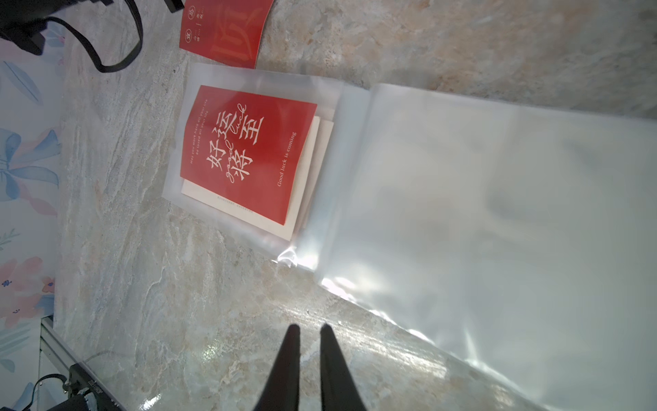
Query: Estimate how far from the lens point column 219, row 20 is. I need it in centimeters. No need to be exact.
Result: 26 centimetres
Query: Find the depth of point column 270, row 238. I need it in centimeters. No need to be exact.
Result: 20 centimetres
Query: From where the camera is, is point column 305, row 322 the more distant one compared to the open photo album @ column 498, row 199? Reply YES or NO.
Result: YES
Query: Is point column 115, row 33 set back farther from the camera than point column 570, row 12? Reply YES or NO.
Result: YES
Query: How far is point column 407, row 25 from where the picture was taken, in centimeters? No need to be exact.
Result: 18 centimetres
Query: Let me know the depth of point column 318, row 141. I need it in centimeters. No need to be exact.
Result: 18 centimetres
Query: Estimate the true distance between point column 305, row 322 and point column 318, row 141. I need it in centimeters. No need to be exact.
Result: 15 centimetres
Query: For the log: distance between point column 570, row 12 and the open photo album @ column 498, row 199, in centimeters? No need to be exact.
Result: 11 centimetres
